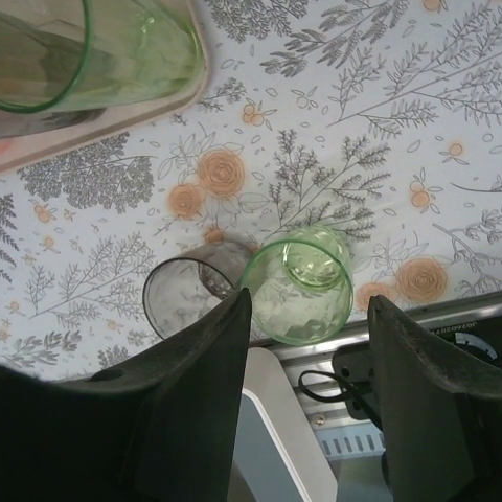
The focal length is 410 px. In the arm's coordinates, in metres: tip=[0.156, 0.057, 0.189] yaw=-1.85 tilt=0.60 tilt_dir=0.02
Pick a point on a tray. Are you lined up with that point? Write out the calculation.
Tray: at (31, 149)
Where the gripper would land if lowered straight down: (359, 207)
Offset right in the image ≈ -0.280 m
Offset up in the image ≈ 0.041 m
Image right, in the arm's axes = (cos(yaw), sin(yaw)) = (cos(-1.85), sin(-1.85)) = (-0.276, -0.961)
Image up, in the arm's axes = (-sin(yaw), cos(yaw)) = (0.961, -0.276)
Move = offset right * image right + offset up * image up = -0.280 * (-0.276, -0.961) + 0.041 * (0.961, -0.276) = (0.117, 0.258) m
Goal = tip + move = (0.156, 0.057) + (0.117, 0.258) = (0.273, 0.315) m
Length of the move = sqrt(0.117^2 + 0.258^2) = 0.283 m
Lined up (within 0.02 m)? 0.283 >= 0.02, so no
